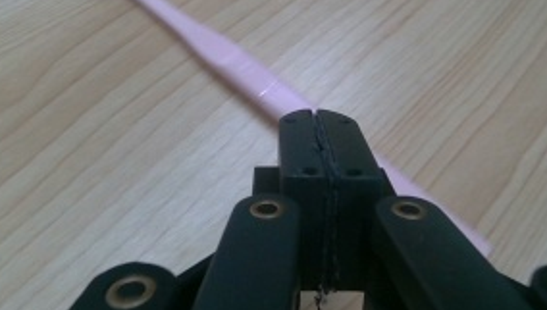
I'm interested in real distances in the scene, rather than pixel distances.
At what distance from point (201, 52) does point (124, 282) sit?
0.346ft

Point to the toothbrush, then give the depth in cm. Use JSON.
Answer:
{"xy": [207, 37], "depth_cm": 15.5}

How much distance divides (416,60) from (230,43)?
7.2cm

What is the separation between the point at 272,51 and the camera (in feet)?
0.511

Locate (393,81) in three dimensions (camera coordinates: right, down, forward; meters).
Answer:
(0.045, -0.028, 0.155)

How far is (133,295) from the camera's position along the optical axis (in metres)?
0.062

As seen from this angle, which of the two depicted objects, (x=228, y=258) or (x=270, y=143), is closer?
(x=228, y=258)

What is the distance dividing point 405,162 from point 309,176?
0.235 feet

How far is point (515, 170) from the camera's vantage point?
5.70 inches

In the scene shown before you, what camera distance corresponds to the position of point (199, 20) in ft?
0.519

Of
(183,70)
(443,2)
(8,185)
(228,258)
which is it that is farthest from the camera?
(443,2)

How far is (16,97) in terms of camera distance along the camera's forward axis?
0.454ft

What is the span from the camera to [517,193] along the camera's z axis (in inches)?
5.56

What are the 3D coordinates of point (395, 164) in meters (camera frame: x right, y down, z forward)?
(0.042, 0.003, 0.141)

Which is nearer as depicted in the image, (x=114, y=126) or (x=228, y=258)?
(x=228, y=258)

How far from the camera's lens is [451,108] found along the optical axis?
0.153 m

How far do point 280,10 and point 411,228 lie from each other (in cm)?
11.8

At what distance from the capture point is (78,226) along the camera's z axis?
124 millimetres
